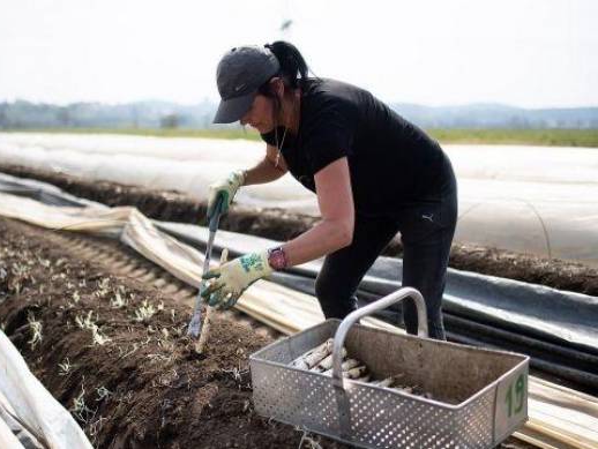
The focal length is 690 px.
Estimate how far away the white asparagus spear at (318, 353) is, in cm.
265.8
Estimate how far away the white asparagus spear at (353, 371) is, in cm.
265.2
